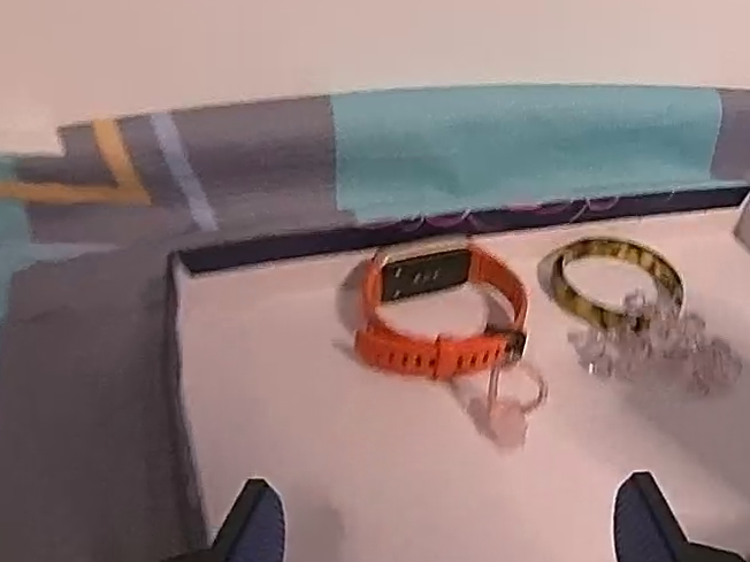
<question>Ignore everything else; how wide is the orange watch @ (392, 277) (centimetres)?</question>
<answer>6.6 cm or so.</answer>
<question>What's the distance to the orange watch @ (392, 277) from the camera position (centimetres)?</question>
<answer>The orange watch @ (392, 277) sits about 28.4 cm away.</answer>
